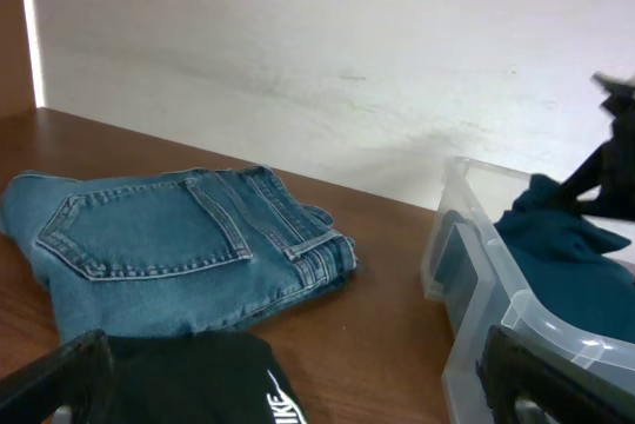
Among the white logo @ (288,406) and the jeans @ (175,253), the end effector's fingertips are closer to the white logo.
